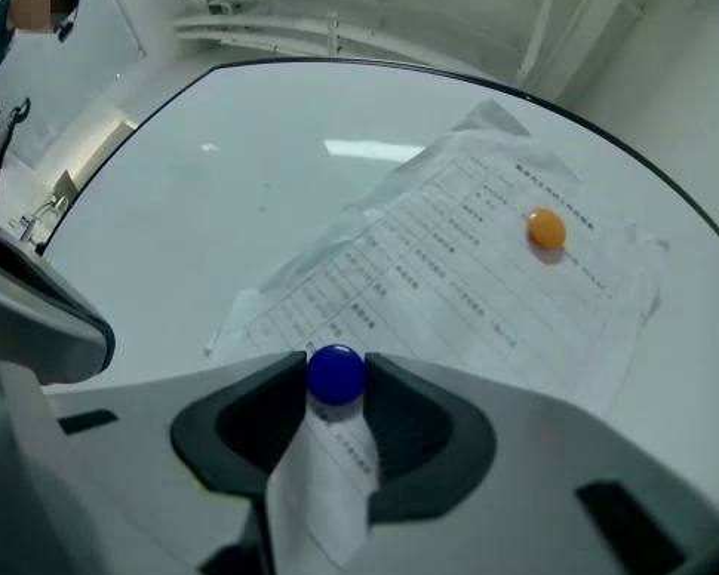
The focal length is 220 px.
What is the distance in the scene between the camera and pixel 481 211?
0.442 feet

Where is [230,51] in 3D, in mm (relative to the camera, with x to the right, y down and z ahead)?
(-1281, -2388, 1275)

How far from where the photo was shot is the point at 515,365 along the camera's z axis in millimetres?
107

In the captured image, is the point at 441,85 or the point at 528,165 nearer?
the point at 528,165

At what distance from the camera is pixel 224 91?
0.236m

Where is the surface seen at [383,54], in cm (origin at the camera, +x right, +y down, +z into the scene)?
(19.9, -143.6, 95.1)

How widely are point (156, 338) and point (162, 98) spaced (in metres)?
2.563

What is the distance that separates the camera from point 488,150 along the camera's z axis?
14.6 centimetres

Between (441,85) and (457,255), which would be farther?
(441,85)

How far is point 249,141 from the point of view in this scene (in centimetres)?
18.0

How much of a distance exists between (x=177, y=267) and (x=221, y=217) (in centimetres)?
5.4

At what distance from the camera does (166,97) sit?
1.117 metres

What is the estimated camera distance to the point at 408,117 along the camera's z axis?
0.560 ft

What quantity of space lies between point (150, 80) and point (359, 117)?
123.75 inches

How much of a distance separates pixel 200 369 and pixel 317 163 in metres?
0.172

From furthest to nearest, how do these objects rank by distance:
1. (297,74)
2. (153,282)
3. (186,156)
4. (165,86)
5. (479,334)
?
(165,86)
(297,74)
(186,156)
(153,282)
(479,334)

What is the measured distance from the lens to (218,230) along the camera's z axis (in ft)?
0.486

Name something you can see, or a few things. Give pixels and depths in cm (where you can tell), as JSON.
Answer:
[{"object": "orange magnet", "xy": [544, 228]}, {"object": "round blue magnet", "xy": [337, 374], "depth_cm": 11.0}]
